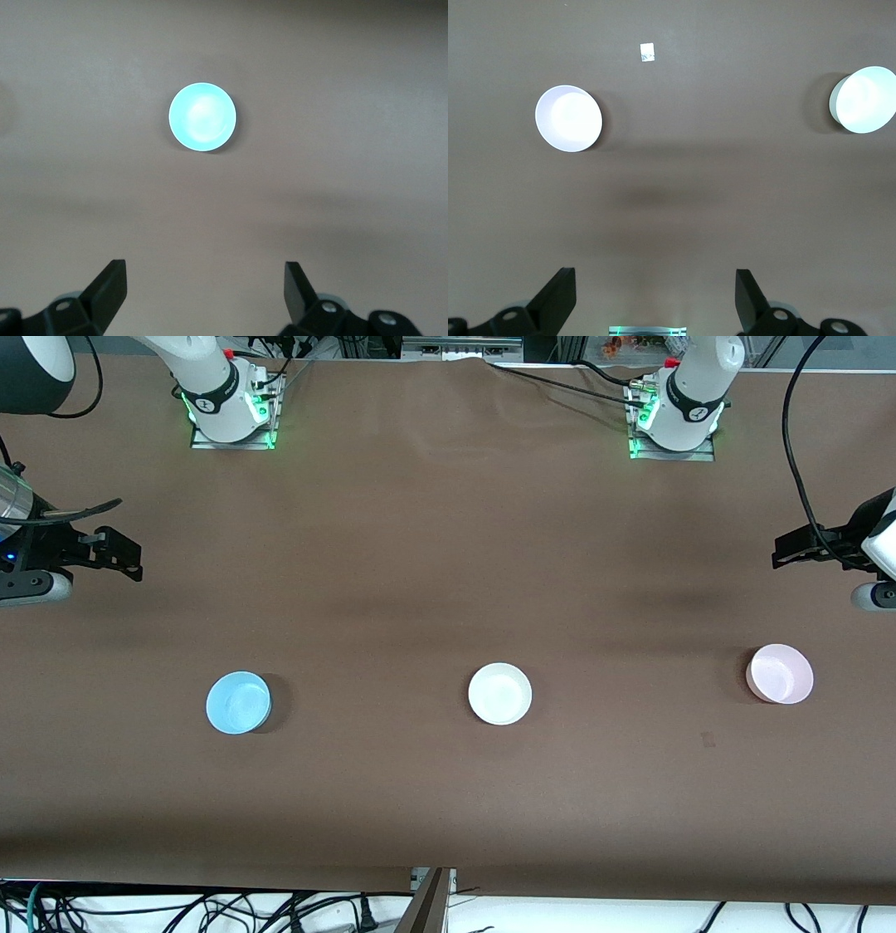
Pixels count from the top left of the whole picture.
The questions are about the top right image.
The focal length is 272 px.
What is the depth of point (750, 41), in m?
0.489
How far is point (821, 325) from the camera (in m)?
0.099
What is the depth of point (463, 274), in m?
0.621
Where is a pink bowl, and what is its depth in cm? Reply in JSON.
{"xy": [569, 118], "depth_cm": 52.1}
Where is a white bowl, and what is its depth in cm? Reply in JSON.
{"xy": [862, 99], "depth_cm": 51.1}
